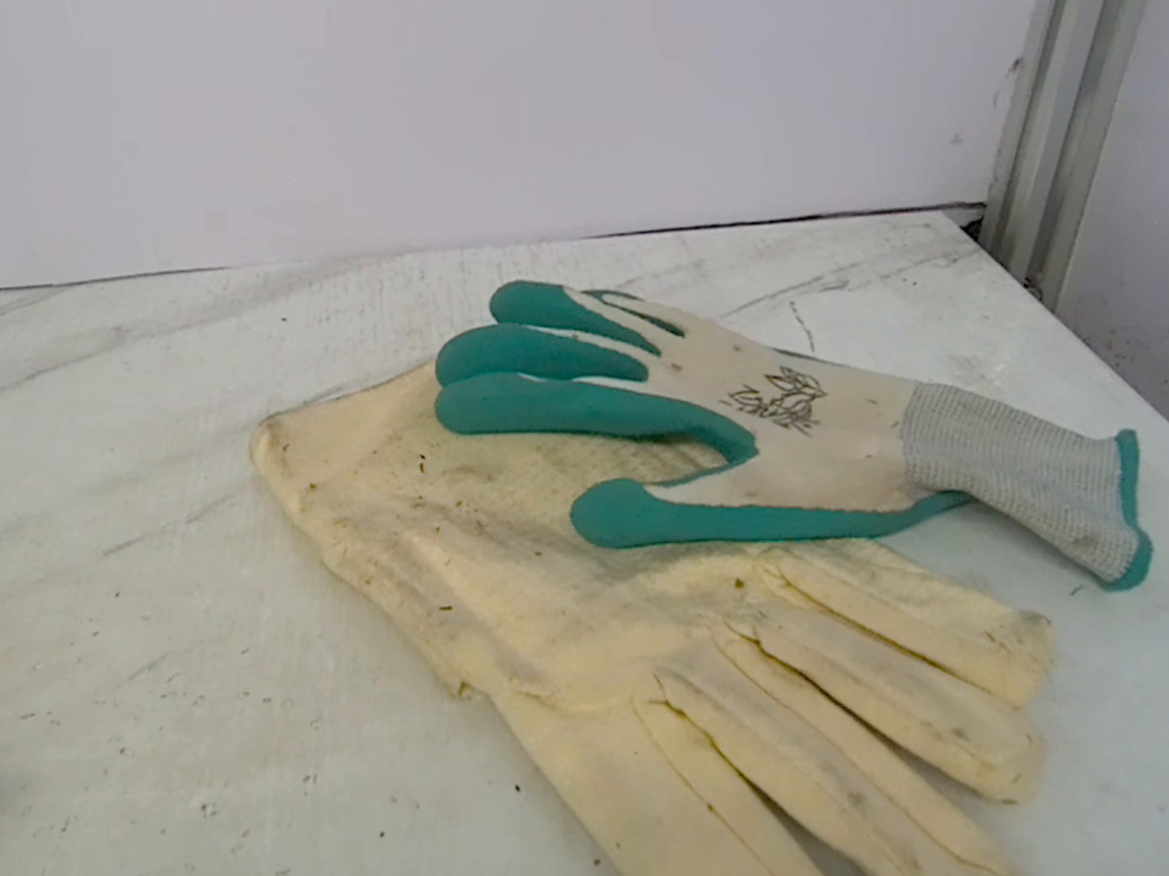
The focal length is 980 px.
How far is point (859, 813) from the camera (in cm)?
22.1
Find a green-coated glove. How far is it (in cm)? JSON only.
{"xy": [853, 449], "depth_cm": 31.7}
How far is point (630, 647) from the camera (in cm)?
26.8
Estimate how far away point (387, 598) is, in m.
0.284
